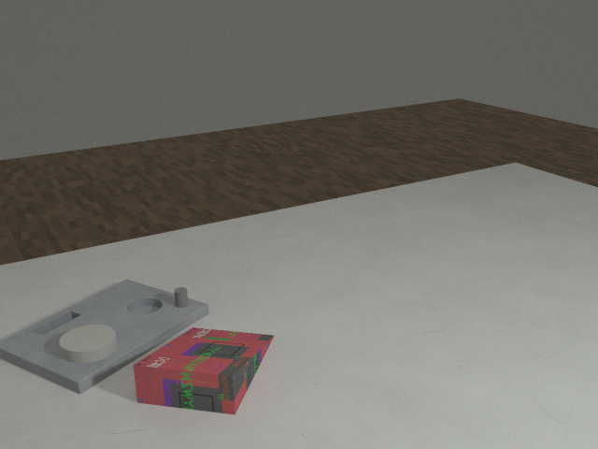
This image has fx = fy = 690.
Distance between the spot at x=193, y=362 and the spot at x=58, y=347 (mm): 131 millimetres
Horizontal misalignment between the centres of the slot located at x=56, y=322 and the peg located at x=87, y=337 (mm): 61 millimetres
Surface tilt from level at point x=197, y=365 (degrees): 16 deg
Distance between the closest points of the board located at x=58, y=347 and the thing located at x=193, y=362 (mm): 4 millimetres
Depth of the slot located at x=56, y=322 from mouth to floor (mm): 7 millimetres
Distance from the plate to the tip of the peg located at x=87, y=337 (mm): 10 millimetres
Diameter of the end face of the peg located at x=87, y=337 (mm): 44 millimetres
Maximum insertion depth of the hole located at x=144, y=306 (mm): 8 millimetres
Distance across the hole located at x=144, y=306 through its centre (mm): 32 millimetres
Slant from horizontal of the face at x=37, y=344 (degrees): 0 deg
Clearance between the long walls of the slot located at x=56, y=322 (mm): 14 millimetres
